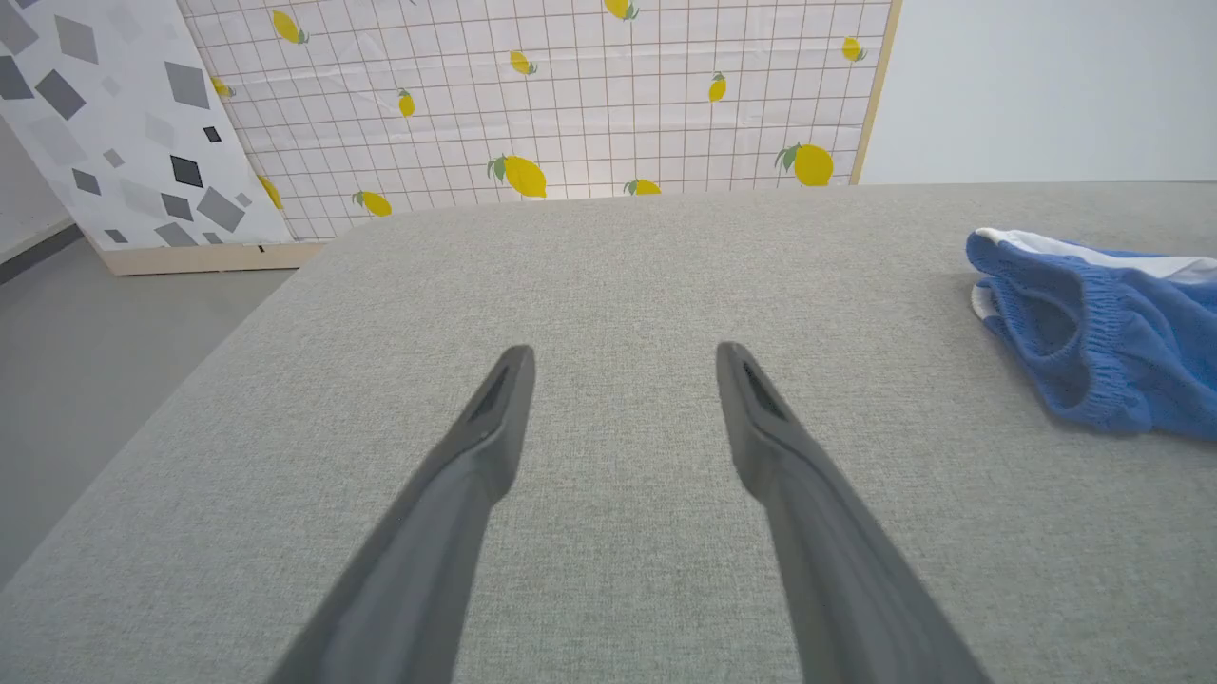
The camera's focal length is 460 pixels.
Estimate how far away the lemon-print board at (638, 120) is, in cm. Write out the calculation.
Real size: about 122.7 cm
Edges: (232, 120), (865, 120)
Apparent size = 865 - 232 = 633 px
Depth = focal length * real size / apparent size = 460 * 122.7 / 633 = 89.2 cm
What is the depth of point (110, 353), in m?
0.914
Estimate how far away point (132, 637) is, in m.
0.177
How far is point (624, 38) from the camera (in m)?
0.792
